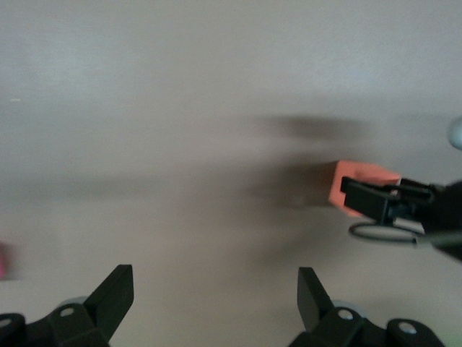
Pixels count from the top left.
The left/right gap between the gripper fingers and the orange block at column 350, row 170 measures seventeen centimetres to the right.
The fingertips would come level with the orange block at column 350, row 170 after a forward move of twenty-three centimetres.
